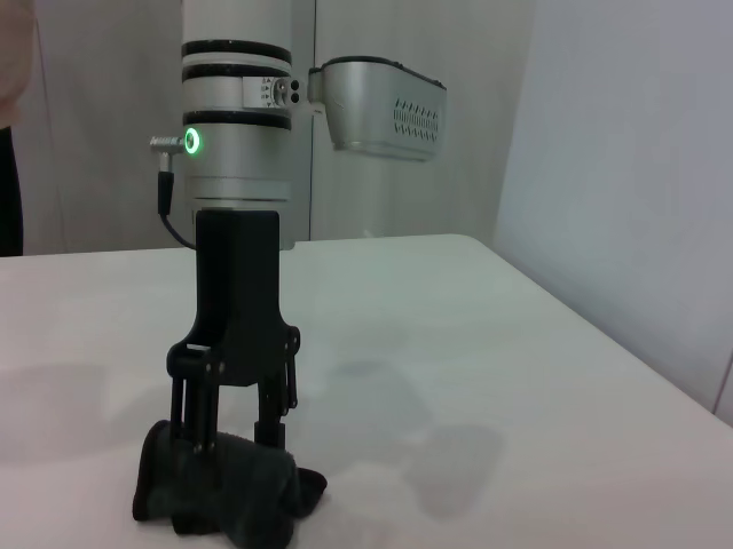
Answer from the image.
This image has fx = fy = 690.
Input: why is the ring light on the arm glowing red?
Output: it isn't red, the ring light is glowing green.
Input: Estimate how far from the lens the rag at pixel (223, 498) is. Answer in millimetres. Answer in a sentence.
Output: The z-distance from the camera to the rag at pixel (223, 498) is 387 millimeters.
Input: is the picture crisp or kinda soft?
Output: it's a bit soft and hazy, with fine detail smoothed over.
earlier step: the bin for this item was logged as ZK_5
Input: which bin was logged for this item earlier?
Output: ZK_5
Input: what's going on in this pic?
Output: a silver robot arm with a black gripper is reaching down to a dark, crumpled piece of fabric on a white table.
